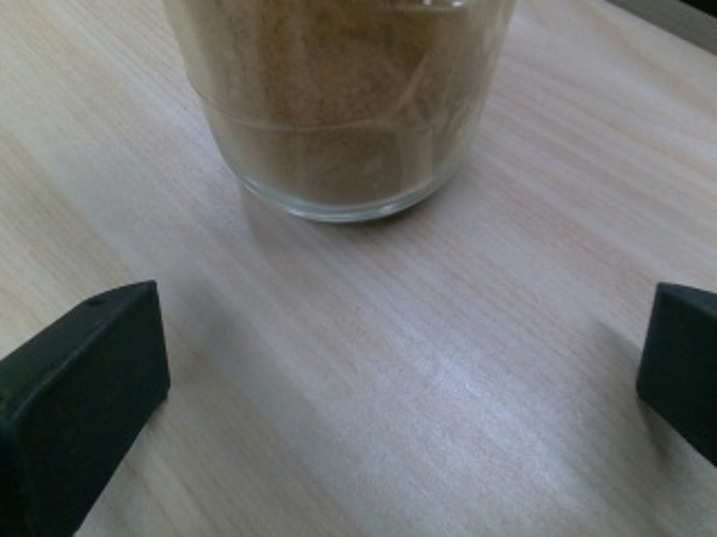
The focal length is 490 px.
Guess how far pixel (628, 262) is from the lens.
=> Approx. 4.0 inches
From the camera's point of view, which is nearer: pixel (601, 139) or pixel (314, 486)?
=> Pixel (314, 486)
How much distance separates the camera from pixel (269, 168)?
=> Approx. 3.4 inches
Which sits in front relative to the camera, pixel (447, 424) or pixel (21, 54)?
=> Pixel (447, 424)
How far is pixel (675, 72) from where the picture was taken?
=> Approx. 5.0 inches
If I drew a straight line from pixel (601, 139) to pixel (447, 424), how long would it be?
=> Approx. 3.1 inches
